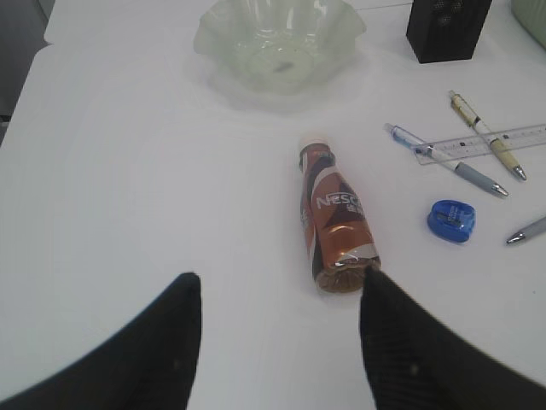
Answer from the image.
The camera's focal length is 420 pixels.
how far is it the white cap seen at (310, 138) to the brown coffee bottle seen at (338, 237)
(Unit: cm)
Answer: 13.1 centimeters
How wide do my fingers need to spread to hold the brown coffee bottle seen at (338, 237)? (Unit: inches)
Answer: 2.1 inches
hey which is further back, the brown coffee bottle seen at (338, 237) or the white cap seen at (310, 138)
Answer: the white cap
